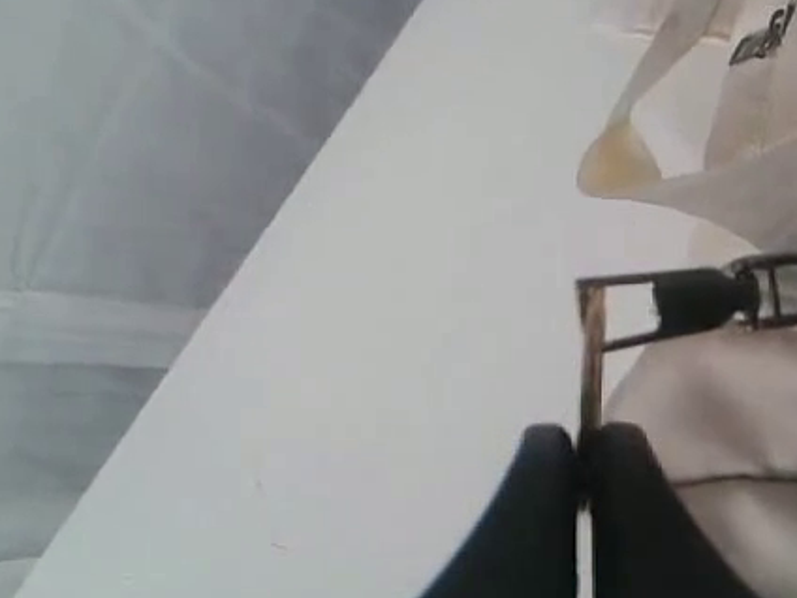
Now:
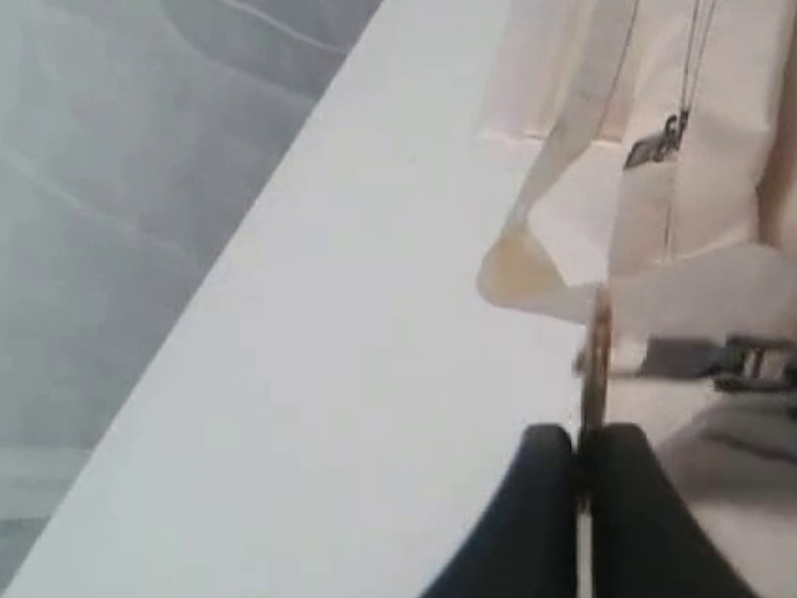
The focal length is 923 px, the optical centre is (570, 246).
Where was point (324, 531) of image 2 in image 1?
[414, 395]
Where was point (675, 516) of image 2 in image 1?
on the gripper
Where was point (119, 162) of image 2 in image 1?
[240, 35]
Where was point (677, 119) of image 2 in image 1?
[783, 13]
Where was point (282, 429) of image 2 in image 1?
[381, 299]
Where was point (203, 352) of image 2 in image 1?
[311, 222]
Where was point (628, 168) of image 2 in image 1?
[733, 63]
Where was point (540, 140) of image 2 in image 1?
[650, 34]
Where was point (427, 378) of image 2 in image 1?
[519, 262]
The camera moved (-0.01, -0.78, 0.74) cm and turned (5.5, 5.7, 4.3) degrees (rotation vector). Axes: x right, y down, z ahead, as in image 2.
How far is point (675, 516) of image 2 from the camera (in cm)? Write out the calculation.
Same point in image 1: it moves with the camera, so can't triangulate
Depth ≈ 9.2 cm
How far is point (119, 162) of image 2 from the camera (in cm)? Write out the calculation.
Same point in image 1: (240, 35)
Lens distortion: small
With the camera's turn undone = (240, 35) rotated by (-5.5, -5.7, -4.3) degrees = (126, 149)
Parallax in y = 149 - 162 = -13 px
Pixels from centre = 149 - 246 = -97 px
Depth = (focal length * move down - pixels from centre * move ahead) / parallax = (923 * (-0.78) - (-97) * 0.74) / (-13) = (-719.94 - (-71.78)) / (-13) = -648.16 / (-13) = 49.9 cm
